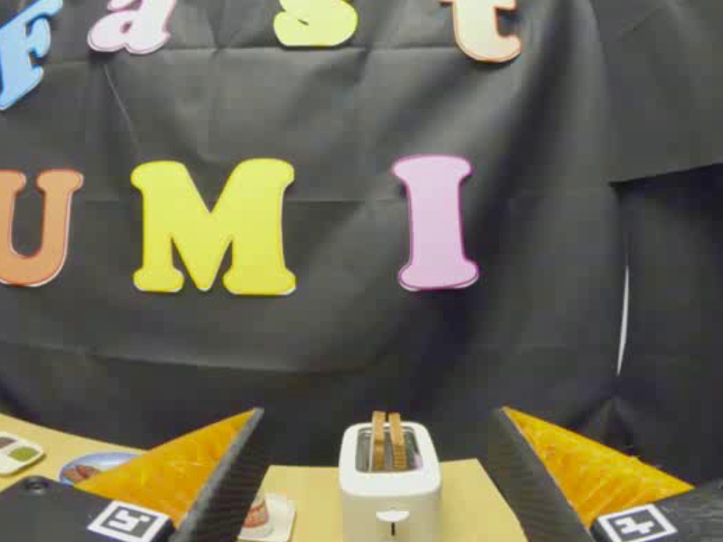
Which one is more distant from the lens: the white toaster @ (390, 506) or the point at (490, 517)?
the point at (490, 517)
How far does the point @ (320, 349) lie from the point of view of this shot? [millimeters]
approx. 845 mm
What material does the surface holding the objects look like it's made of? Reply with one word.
Wood
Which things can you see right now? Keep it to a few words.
Toaster with slices, blue plate, divided dish, colourful letters, black cloth
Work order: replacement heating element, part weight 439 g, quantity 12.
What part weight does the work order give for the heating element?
The work order gives a part weight of 439 g.
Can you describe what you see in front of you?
A white toaster with two brown slices sticking out of its slots stands on a light wooden surface, between my two orange gripper fingers. On the left are a blue plate with something brown on it, part of a pale dish with compartments, and a partly hidden item on a white base. Behind them hangs a black cloth with large colourful letters on it.
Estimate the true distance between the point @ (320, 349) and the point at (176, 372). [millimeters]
approx. 300 mm
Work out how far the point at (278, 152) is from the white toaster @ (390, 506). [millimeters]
approx. 715 mm
